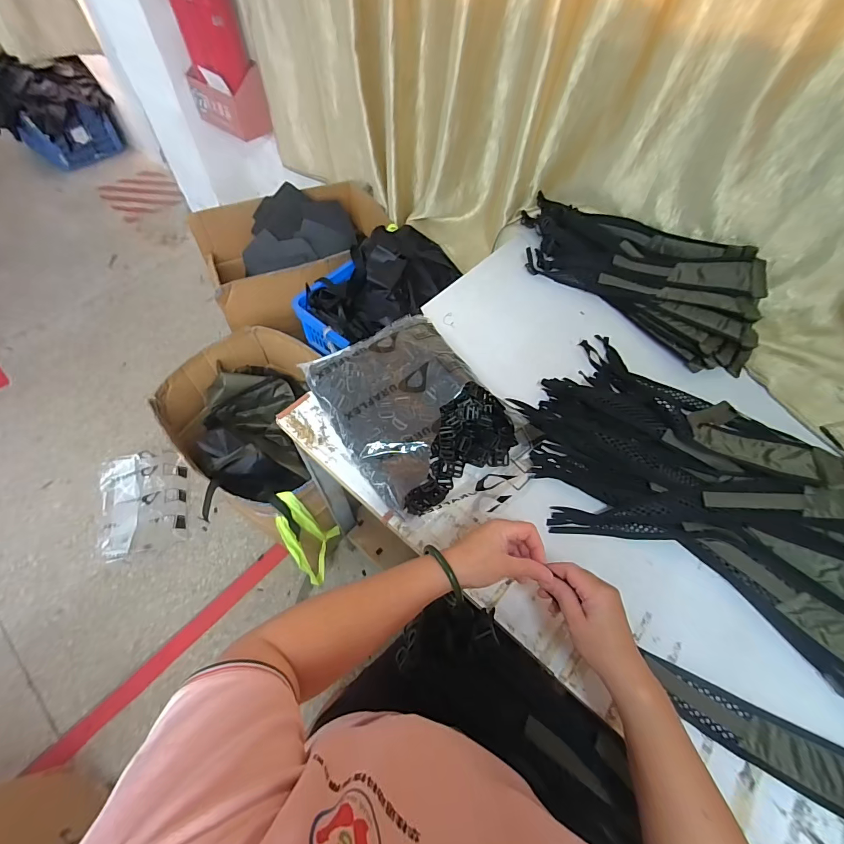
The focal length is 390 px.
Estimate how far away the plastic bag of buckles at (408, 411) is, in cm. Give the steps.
Edge pixels: (321, 357), (425, 481)
Real size ≈ 27.1 cm
Size in the image = √((425 − 321)² + (481 − 357)²) = 162 px
Depth = focal length × real size ÷ size in the image = 390 × 27.1 ÷ 162 = 65.2 cm
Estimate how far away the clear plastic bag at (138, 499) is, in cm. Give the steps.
Edge pixels: (142, 451), (142, 552)
Real size ≈ 33.3 cm
Size in the image = 552 − 451 = 101 px
Depth = focal length × real size ÷ size in the image = 390 × 33.3 ÷ 101 = 128.6 cm
